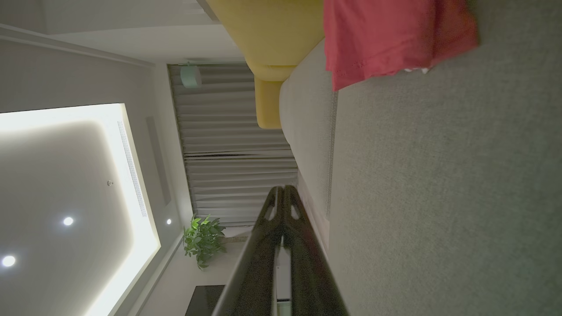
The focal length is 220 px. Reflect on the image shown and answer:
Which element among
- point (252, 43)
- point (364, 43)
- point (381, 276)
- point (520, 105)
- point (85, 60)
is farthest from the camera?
point (85, 60)

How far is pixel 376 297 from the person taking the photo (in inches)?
9.23

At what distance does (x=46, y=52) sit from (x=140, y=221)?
2.064 metres

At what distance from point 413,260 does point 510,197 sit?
9.2cm

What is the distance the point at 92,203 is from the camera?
2149 millimetres

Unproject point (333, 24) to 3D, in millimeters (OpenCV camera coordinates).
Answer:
(46, -133, 188)

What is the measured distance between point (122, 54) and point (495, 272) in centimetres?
332.2

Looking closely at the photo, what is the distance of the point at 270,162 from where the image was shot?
3865 mm

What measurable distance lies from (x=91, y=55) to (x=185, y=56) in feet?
3.190

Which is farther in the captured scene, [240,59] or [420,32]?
[240,59]

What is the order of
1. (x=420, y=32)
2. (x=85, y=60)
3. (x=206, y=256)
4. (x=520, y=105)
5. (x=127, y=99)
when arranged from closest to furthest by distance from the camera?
1. (x=520, y=105)
2. (x=420, y=32)
3. (x=85, y=60)
4. (x=127, y=99)
5. (x=206, y=256)

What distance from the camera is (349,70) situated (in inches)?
7.72

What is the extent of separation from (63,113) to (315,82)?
2.362 meters

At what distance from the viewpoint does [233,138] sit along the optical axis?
369.5cm

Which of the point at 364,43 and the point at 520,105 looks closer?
the point at 520,105

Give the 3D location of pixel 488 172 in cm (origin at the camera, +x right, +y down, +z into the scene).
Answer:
(11.2, -0.2, 11.4)

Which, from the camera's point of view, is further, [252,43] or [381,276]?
[252,43]

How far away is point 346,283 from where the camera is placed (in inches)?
12.87

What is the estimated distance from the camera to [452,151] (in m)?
0.135

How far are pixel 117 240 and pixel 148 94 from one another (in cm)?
209.1

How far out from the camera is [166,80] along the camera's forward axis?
327.1 centimetres

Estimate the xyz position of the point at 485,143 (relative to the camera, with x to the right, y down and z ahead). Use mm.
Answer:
(111, -18, 114)

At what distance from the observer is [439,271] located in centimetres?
14.8
